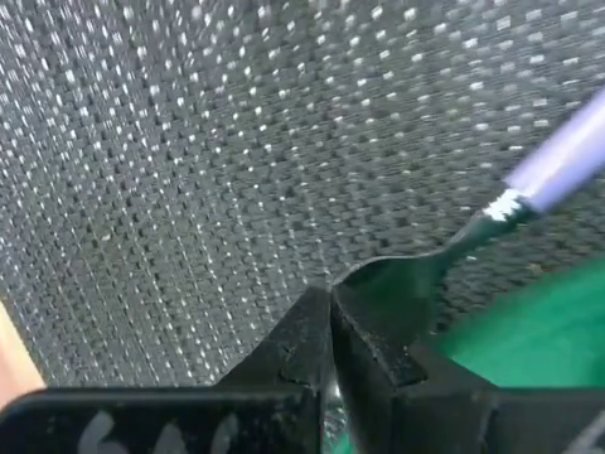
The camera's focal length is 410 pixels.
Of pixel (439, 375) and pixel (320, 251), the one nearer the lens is pixel (439, 375).
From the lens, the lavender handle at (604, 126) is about 105mm away.
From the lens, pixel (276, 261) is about 128mm away.
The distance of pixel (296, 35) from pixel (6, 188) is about 105mm.
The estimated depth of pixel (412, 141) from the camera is 112mm.
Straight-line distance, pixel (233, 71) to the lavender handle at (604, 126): 97mm.
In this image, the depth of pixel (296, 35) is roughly 106mm.
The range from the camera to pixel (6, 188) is 130mm.
